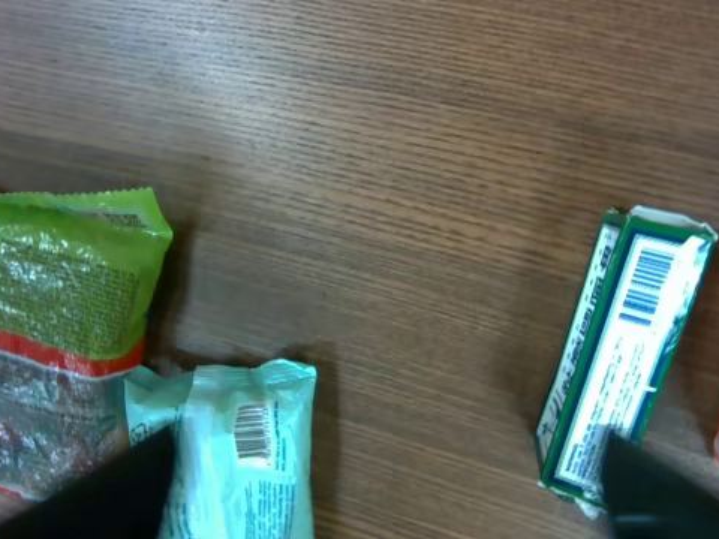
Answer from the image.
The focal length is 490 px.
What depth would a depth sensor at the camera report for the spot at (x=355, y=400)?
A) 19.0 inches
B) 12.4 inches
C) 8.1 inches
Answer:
C)
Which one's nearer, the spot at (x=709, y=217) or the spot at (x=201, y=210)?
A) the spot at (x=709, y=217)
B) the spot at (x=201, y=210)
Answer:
A)
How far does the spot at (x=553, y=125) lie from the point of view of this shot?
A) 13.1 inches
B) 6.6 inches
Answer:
B)
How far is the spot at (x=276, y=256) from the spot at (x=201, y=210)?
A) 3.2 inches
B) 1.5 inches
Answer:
B)
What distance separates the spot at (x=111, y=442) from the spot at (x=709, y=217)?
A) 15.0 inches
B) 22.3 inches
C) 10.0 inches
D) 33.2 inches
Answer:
C)
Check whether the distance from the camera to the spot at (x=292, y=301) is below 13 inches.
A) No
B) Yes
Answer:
B)
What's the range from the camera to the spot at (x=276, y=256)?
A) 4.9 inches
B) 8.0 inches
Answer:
B)
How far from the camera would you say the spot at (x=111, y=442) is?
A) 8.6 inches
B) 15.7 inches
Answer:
A)
